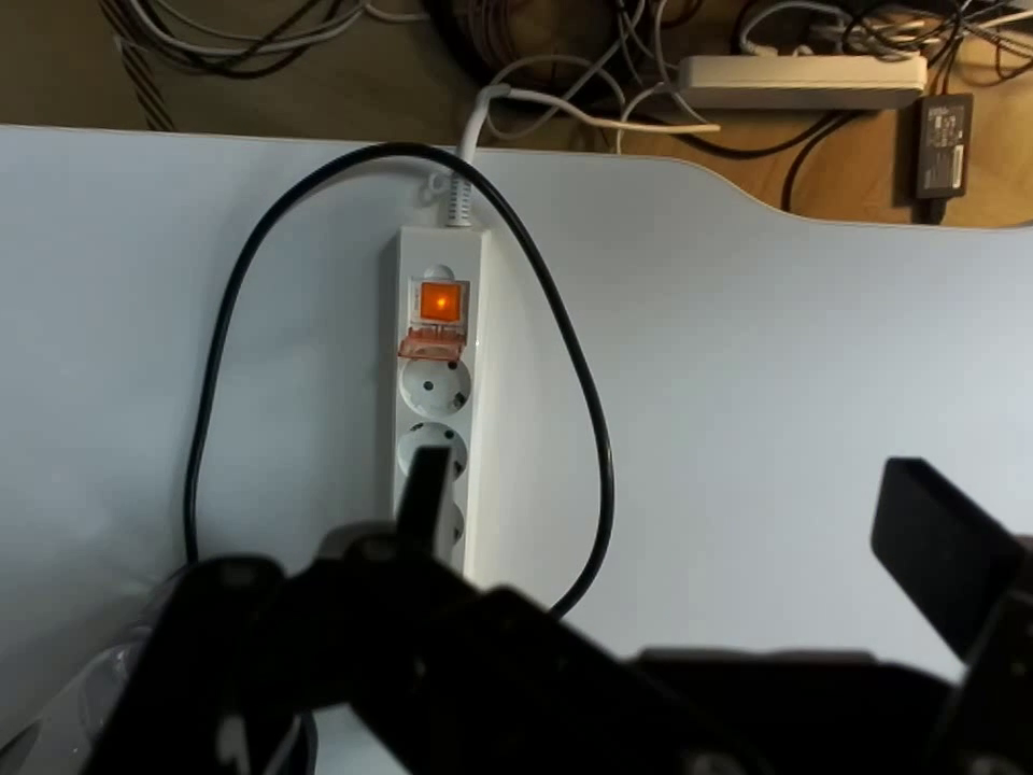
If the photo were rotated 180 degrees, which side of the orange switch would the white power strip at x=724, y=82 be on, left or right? Left
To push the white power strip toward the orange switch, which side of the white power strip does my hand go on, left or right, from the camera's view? Right
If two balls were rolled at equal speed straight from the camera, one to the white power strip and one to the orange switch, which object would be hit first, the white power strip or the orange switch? The orange switch
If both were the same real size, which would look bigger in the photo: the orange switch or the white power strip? The orange switch
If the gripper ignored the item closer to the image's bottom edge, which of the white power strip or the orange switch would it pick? The white power strip
